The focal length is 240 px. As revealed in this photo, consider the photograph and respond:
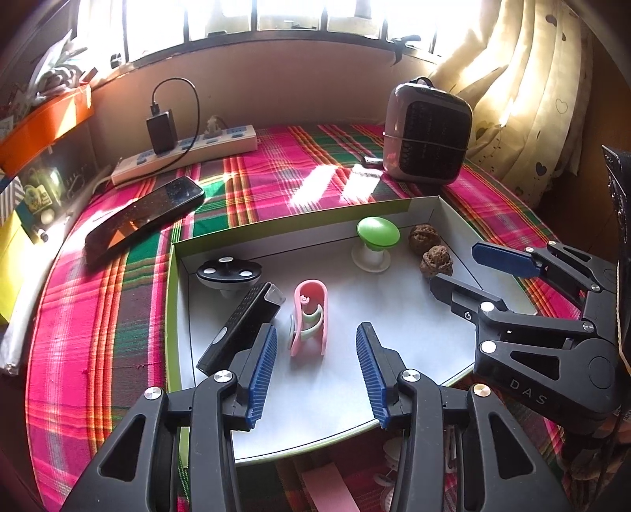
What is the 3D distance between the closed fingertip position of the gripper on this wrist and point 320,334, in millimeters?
24

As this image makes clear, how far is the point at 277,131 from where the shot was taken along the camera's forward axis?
0.413 m

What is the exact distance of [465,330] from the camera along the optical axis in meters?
0.157

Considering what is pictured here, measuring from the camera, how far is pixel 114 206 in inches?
10.01

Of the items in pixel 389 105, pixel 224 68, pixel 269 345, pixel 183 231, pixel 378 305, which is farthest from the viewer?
pixel 224 68

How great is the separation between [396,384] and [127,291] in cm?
21.6

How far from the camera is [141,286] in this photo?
171 millimetres

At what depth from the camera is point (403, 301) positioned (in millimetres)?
173

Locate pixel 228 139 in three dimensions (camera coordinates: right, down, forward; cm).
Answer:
(-13.4, -19.7, 31.9)

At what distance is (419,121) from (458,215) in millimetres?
128

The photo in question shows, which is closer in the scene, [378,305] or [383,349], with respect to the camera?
[383,349]

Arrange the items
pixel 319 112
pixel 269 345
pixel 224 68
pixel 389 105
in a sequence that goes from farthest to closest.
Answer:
1. pixel 319 112
2. pixel 224 68
3. pixel 389 105
4. pixel 269 345

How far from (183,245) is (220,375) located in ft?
0.376

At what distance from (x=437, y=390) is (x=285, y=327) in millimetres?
109

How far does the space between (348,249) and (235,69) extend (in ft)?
1.448

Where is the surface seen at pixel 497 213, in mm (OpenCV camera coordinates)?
(265, -79, 276)

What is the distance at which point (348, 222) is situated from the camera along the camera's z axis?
0.649 feet

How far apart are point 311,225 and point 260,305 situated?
0.080 metres

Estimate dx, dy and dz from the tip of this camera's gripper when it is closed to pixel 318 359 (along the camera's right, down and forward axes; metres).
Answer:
(0.002, 0.022, 0.012)

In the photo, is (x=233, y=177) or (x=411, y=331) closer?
(x=411, y=331)

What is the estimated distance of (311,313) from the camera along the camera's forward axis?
5.91 inches

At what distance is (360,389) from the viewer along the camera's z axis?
0.430 ft

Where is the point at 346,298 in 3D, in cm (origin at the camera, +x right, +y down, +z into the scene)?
(2.2, 2.2, 17.3)

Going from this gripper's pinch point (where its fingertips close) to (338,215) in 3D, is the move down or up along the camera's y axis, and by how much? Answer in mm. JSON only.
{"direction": "up", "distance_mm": 76}

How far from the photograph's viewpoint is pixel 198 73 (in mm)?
323

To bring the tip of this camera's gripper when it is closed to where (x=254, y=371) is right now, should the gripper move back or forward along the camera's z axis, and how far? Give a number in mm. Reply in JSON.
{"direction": "back", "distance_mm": 46}
